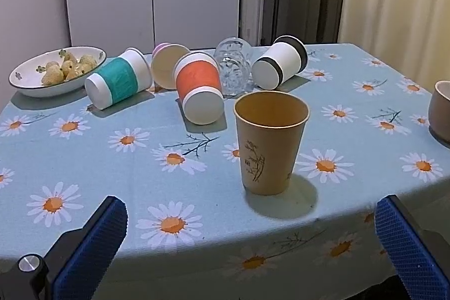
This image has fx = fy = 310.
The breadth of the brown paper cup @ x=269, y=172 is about 6 cm.
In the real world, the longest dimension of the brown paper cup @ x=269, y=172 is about 10 cm.
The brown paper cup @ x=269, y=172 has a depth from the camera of 29 cm.
